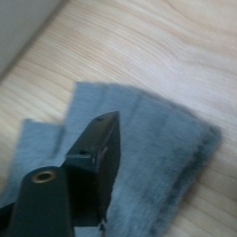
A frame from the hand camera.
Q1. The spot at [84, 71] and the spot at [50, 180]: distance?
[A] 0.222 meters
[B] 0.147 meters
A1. B

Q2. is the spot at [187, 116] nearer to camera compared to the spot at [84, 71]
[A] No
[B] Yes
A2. B

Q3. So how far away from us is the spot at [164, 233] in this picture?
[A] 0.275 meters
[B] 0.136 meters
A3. B

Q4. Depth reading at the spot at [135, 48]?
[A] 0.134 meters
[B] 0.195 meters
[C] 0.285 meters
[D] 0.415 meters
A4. B

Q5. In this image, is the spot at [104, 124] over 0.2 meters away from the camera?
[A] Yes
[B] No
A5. B

